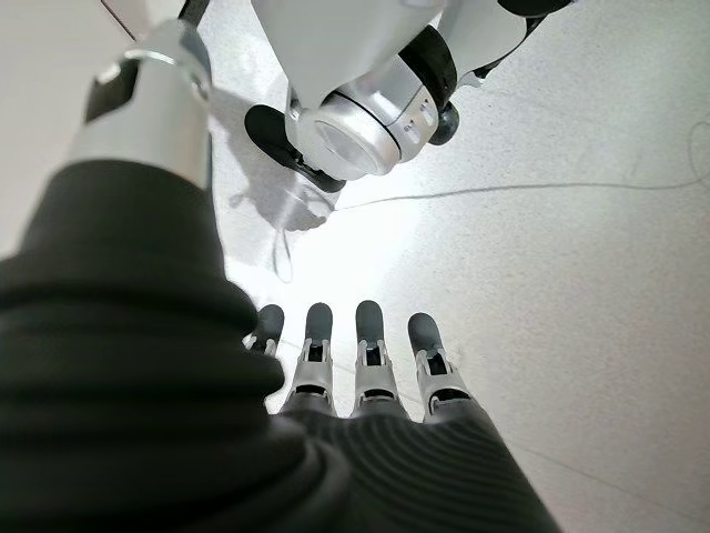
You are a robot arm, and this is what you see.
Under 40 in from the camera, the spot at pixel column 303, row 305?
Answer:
Yes.
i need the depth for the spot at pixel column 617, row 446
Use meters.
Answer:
0.649 m, roughly.
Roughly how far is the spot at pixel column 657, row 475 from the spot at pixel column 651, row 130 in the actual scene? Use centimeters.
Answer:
Estimated: 63.1 cm.
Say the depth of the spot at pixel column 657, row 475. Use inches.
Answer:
26.1 in or so.
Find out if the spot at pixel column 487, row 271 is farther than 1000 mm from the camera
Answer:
No.
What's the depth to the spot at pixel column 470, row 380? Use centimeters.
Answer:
About 61.1 cm from the camera.
